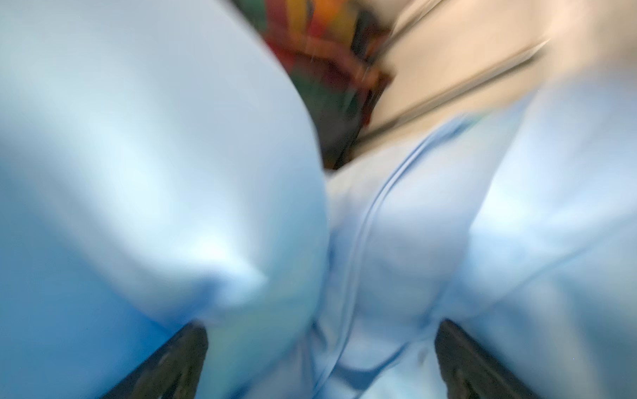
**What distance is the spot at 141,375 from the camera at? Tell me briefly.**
It's 2.5 in away.

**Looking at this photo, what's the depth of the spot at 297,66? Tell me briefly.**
Roughly 13.0 in from the viewpoint.

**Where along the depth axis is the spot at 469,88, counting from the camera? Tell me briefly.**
I'd estimate 10.2 in.

